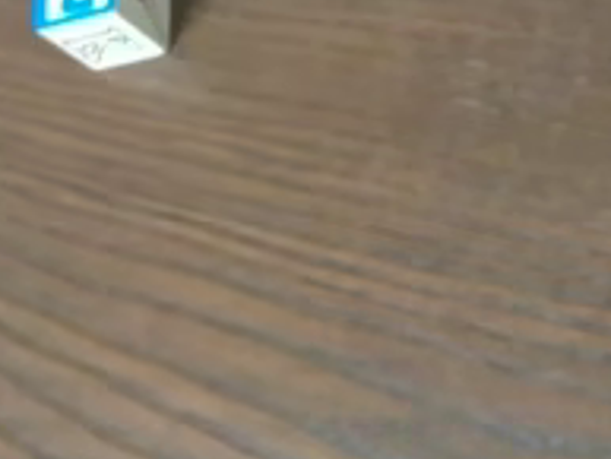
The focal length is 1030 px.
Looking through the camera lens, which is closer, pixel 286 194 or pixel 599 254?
pixel 599 254

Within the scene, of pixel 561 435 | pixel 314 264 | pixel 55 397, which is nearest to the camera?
pixel 561 435

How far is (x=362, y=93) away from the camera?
12.28 inches

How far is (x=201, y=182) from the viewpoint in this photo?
0.33m

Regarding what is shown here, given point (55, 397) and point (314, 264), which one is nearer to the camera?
point (314, 264)

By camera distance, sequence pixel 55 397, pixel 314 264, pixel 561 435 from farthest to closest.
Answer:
1. pixel 55 397
2. pixel 314 264
3. pixel 561 435

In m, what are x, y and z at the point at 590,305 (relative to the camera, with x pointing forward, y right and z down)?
(0.263, 0.075, 0.020)

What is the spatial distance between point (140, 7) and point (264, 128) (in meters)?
0.06

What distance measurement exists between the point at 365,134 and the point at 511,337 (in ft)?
0.25

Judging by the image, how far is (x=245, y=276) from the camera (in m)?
0.31

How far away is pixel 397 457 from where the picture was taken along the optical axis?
275 mm

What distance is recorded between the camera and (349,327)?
0.957 ft

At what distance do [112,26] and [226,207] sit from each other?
66 mm

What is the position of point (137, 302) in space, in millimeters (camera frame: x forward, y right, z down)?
(325, -49, 22)

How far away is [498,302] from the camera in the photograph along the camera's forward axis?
0.28 meters

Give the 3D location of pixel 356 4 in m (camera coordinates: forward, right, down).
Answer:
(0.322, 0.016, -0.070)

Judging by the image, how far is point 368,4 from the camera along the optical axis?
0.32 metres

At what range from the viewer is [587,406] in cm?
25.6

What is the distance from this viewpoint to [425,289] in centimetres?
28.5

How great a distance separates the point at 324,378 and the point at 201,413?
0.126ft

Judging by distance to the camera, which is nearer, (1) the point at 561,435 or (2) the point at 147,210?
(1) the point at 561,435

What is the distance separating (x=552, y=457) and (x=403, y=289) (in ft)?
0.20

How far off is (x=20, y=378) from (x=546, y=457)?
0.17m
